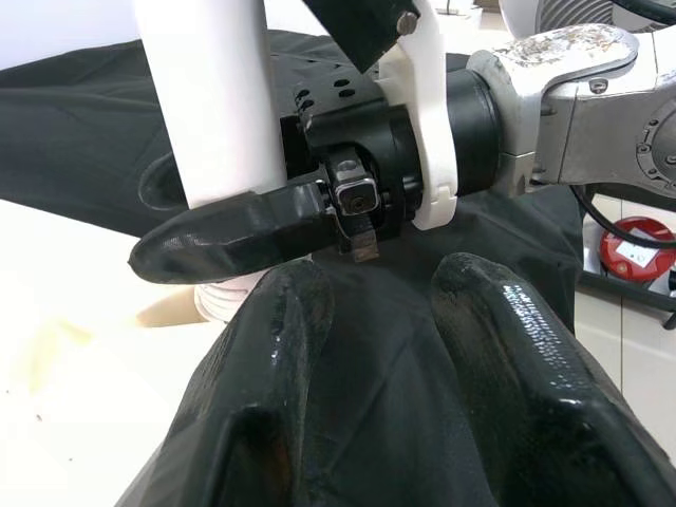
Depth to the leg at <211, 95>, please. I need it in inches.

5 inches

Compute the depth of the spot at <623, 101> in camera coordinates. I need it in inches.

5 inches

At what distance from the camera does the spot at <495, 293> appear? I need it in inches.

3 inches

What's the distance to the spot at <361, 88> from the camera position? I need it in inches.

5 inches

